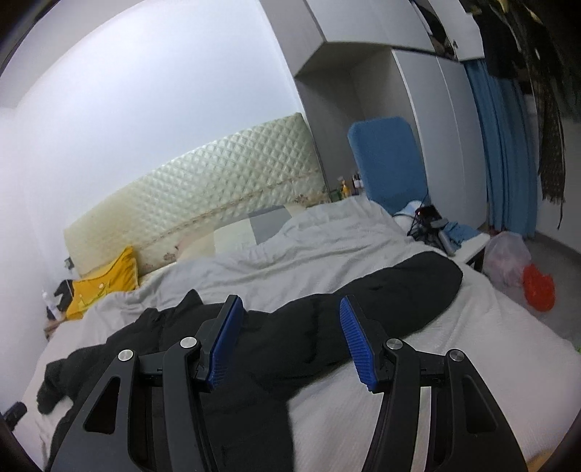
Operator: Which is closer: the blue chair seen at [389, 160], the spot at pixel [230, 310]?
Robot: Between the blue chair seen at [389, 160] and the spot at pixel [230, 310], the one that comes first in depth is the spot at pixel [230, 310].
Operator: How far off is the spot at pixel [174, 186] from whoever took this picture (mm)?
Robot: The spot at pixel [174, 186] appears at a camera distance of 1036 mm.
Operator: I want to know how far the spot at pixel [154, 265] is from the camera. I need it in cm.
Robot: The distance from the camera to the spot at pixel [154, 265] is 109.9 cm.
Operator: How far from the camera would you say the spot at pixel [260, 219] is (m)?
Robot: The range from the camera to the spot at pixel [260, 219] is 0.920 m.
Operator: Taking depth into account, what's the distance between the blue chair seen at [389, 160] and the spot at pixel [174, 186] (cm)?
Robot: The spot at pixel [174, 186] lies at a distance from the blue chair seen at [389, 160] of about 103.6 cm.
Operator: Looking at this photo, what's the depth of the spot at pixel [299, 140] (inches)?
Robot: The distance from the camera to the spot at pixel [299, 140] is 43.0 in.
